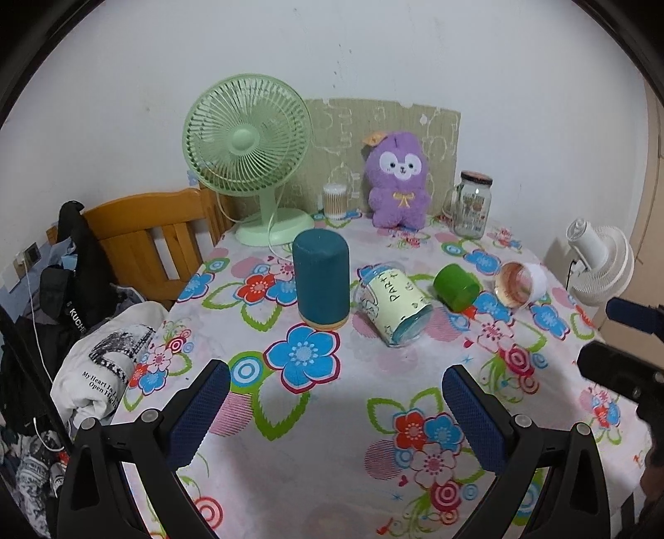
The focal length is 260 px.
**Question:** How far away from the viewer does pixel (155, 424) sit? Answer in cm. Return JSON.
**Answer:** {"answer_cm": 6.2}

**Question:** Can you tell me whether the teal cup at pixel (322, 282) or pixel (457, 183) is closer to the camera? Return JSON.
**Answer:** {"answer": "teal cup at pixel (322, 282)"}

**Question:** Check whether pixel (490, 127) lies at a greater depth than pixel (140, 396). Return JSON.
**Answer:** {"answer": true}

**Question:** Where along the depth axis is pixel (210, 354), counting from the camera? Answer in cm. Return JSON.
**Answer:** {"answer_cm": 27.1}

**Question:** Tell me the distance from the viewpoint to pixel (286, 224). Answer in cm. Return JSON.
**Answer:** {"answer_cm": 51.4}

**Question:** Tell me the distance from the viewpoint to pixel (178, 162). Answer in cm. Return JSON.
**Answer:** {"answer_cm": 50.6}

